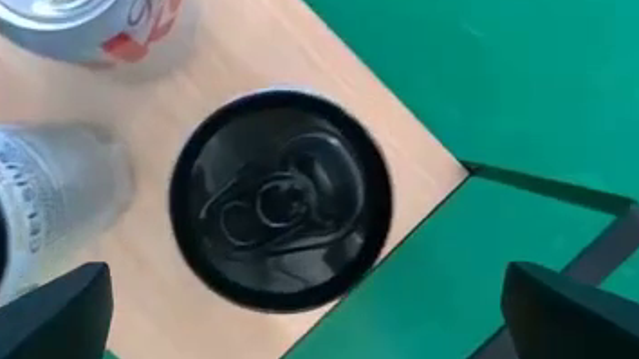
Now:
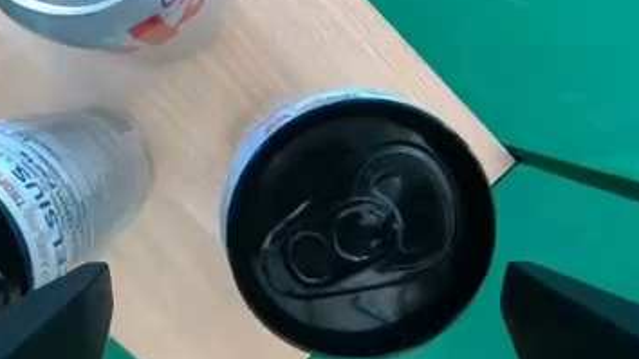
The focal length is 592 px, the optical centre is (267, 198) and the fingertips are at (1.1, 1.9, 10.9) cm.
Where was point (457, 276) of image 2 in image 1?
[365, 242]
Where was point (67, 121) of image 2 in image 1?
[53, 128]
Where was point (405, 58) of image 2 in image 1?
[363, 80]
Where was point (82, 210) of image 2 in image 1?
[57, 196]
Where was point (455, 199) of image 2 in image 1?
[362, 177]
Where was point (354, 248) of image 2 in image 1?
[276, 216]
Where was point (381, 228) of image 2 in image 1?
[298, 200]
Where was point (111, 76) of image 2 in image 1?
[96, 94]
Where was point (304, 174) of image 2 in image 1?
[233, 154]
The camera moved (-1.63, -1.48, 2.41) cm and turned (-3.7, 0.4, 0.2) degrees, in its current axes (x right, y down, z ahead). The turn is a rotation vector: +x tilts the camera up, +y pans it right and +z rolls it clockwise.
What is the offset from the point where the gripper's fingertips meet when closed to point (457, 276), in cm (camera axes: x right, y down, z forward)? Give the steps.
Same point in image 1: (365, 242)
Lens distortion: small
Without the rotation = (365, 242) rotated by (3.7, -0.4, -0.2) degrees = (361, 203)
Parallax in x = 361 − 457 = -96 px
Pixels from centre = 361 − 267 = 94 px
Depth = (focal length × move right − pixels from centre × move ahead) / parallax = (592 × (-1.63) − 94 × 2.41) / (-96) = (-964.96 − 226.54) / (-96) = -1191.5 / (-96) = 12.4 cm
Right of the camera = (x − centre x) × depth / focal length = (457 − 267) × 12.4 / 592 = 4.0 cm
Down from the camera = (y − centre y) × depth / focal length = (276 − 198) × 12.4 / 592 = 1.6 cm
From the fingertips = (right, down, depth) − fingertips = (4.0, 1.6, 12.4) − (1.1, 1.9, 10.9) = (2.9, -0.3, 1.5) cm
Would closing now pinch that exact spot? maybe
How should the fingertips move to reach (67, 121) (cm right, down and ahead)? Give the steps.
Same point in image 1: (53, 128)
Lens distortion: small
Without the rotation = (53, 128) rotated by (3.7, -0.4, -0.2) degrees = (46, 89)
Parallax in y = 89 − 121 = -32 px
Pixels from centre = 89 − 198 = -109 px
Depth = (focal length × move down − pixels from centre × move ahead) / parallax = (592 × (-1.48) − (-109) × 2.41) / (-32) = (-876.16 − (-262.69)) / (-32) = -613.47 / (-32) = 19.2 cm
Right of the camera = (x − centre x) × depth / focal length = (67 − 267) × 19.2 / 592 = -6.5 cm
Down from the camera = (y − centre y) × depth / focal length = (121 − 198) × 19.2 / 592 = -2.5 cm
From the fingertips = (right, down, depth) − fingertips = (-6.5, -2.5, 19.2) − (1.1, 1.9, 10.9) = (-7.6, -4.4, 8.3) cm
Would closing now pinch that exact spot? no
